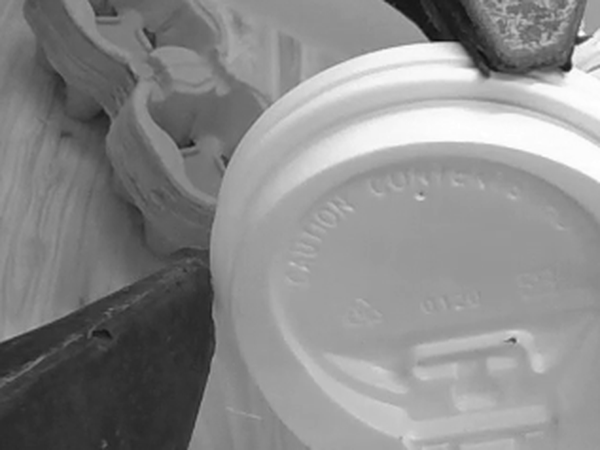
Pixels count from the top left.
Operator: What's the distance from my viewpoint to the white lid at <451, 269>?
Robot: 13.1 cm
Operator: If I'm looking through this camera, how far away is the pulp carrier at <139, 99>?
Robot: 49.1 cm
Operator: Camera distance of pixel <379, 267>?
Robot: 13.3 cm
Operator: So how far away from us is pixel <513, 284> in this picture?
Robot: 13.1 cm
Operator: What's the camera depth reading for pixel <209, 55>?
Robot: 55.4 cm
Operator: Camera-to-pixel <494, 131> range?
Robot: 11.6 cm
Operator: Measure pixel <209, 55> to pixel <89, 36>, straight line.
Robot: 8.0 cm
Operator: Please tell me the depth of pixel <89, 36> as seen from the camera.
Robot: 50.3 cm
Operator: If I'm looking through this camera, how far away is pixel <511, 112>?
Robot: 11.8 cm
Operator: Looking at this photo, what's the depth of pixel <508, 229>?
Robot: 12.5 cm
